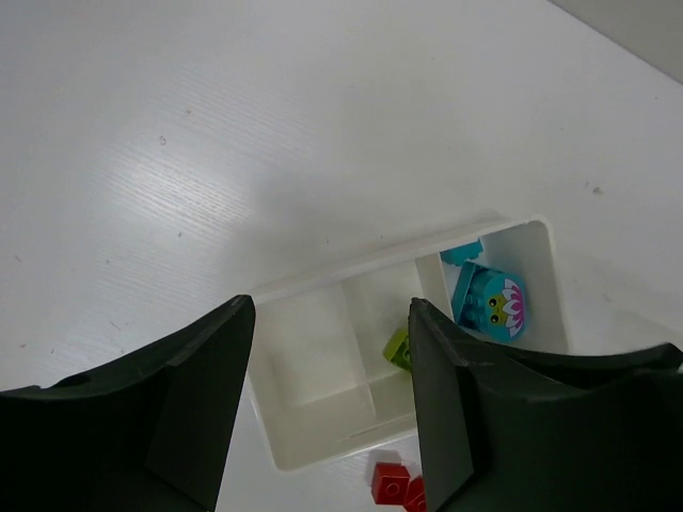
How far does the wide white plastic divided tray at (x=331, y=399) sit from the gripper fingertips in cm?
27.8
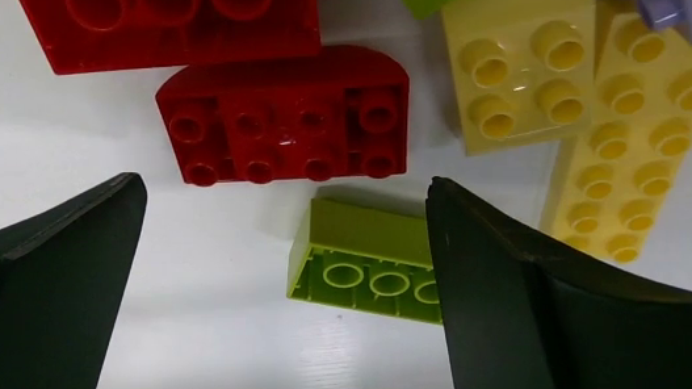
How far does the lime green brick at (x=360, y=259) sit from the gripper fingertips in cm?
4.1
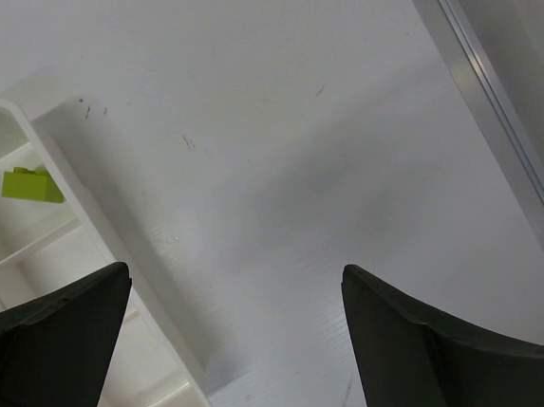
How far does the narrow white plastic tray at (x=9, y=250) sit from the gripper fingertips in cm?
24.6
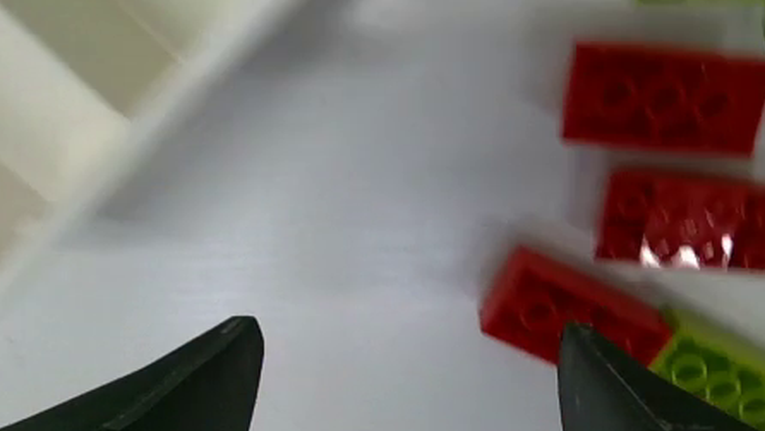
How far does the wide white plastic divided tray at (x=50, y=14) sit from the gripper fingertips in cm?
12.5
